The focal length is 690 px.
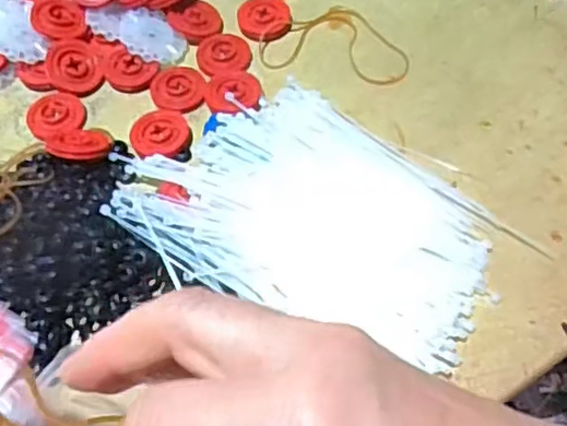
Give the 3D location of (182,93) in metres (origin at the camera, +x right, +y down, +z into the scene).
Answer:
(-0.058, -0.069, 0.401)

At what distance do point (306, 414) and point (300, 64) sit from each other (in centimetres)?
29.0

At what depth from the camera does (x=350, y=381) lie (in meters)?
0.163

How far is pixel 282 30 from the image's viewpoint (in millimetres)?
427

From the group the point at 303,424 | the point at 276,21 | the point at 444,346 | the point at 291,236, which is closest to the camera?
the point at 303,424

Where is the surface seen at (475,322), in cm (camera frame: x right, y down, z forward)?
(9.0, 5.1, 32.2)

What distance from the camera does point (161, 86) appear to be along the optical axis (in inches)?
15.90

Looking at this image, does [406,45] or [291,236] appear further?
[406,45]

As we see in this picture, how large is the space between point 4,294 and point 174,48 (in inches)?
6.96

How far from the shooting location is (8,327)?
0.320 metres

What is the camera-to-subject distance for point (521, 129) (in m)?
0.381

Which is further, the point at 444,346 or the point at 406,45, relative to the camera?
the point at 406,45

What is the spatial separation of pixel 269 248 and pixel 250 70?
0.126 metres

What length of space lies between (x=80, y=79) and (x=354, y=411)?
0.304 m

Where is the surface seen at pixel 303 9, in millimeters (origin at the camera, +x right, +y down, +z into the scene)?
(12, -128, 437)

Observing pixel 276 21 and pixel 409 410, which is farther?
pixel 276 21

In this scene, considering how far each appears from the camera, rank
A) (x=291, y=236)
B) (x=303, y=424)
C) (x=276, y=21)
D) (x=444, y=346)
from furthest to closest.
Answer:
1. (x=276, y=21)
2. (x=291, y=236)
3. (x=444, y=346)
4. (x=303, y=424)

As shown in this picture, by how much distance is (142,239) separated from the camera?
0.336m

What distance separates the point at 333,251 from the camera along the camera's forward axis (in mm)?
339

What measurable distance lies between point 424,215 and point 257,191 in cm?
8.6

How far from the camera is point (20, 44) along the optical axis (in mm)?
404

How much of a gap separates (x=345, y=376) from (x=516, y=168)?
240 mm

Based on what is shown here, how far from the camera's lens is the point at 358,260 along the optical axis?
0.337 metres
